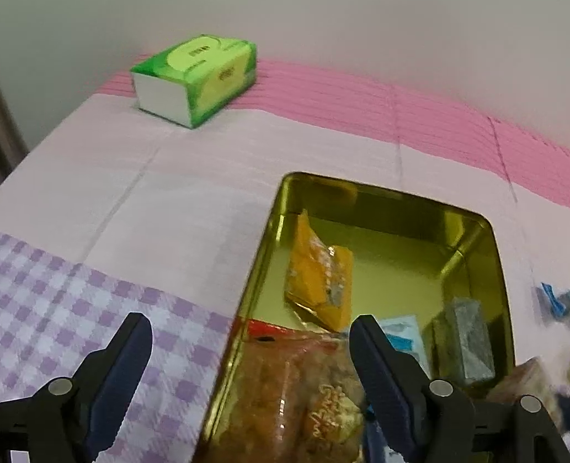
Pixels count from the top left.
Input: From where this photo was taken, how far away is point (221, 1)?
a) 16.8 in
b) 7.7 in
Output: a
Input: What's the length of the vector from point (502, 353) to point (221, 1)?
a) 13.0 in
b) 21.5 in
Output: b
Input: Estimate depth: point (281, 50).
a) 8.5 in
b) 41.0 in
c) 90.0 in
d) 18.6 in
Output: d
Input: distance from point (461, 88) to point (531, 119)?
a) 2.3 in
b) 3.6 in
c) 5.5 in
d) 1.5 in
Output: c
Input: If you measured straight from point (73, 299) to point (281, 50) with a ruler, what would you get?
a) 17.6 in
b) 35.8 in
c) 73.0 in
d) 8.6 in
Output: a
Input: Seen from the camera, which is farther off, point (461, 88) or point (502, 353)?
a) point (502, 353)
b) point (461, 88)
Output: b
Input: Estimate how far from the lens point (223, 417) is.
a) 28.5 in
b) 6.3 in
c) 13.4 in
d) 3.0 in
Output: b
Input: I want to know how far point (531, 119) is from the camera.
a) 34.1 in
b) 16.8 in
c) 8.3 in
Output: b
